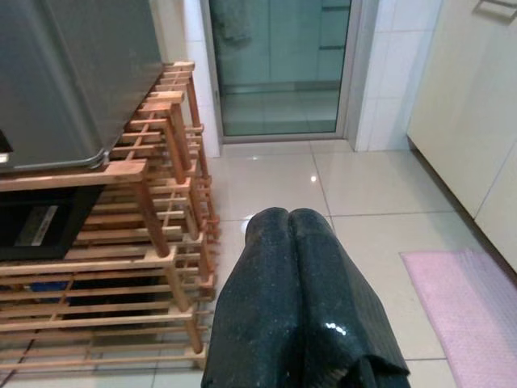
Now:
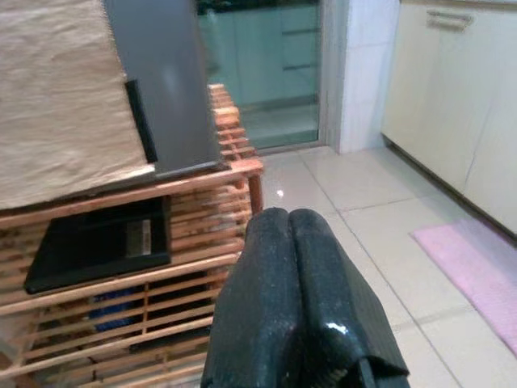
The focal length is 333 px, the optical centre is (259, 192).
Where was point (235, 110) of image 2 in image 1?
[179, 94]
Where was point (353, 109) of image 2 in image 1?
[375, 103]
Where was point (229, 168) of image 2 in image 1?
[103, 169]
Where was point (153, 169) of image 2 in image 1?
[5, 160]
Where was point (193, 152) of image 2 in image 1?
[55, 147]
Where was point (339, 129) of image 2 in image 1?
[357, 124]
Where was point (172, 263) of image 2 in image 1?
[67, 258]
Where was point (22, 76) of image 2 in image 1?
out of view
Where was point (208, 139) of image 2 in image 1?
[70, 134]
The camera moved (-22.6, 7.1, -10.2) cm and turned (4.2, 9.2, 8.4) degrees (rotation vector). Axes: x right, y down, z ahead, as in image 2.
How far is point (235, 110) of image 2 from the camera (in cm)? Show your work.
Same point in image 1: (179, 94)
Lens distortion: small
With the camera's turn undone = (179, 94) rotated by (-4.2, -9.2, -8.4) degrees = (109, 132)
Disparity in x = 109 - 235 = -126 px
Pixels from centre = 109 - 259 = -150 px
Depth = (focal length × move right - pixels from centre × move ahead) / disparity = (333 × (-22.6) - (-150) × (-10.2)) / (-126) = (-7525.8 - 1530) / (-126) = -9055.8 / (-126) = 71.9 cm
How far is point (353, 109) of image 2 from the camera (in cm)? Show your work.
Same point in image 1: (375, 103)
Lens distortion: small
With the camera's turn undone = (375, 103) rotated by (-4.2, -9.2, -8.4) degrees = (305, 120)
Disparity in x = 305 - 353 = -48 px
Pixels from centre = 305 - 259 = 46 px
Depth = (focal length × move right - pixels from centre × move ahead) / disparity = (333 × (-22.6) - 46 × (-10.2)) / (-48) = (-7525.8 - (-469.2)) / (-48) = -7056.6 / (-48) = 147.0 cm
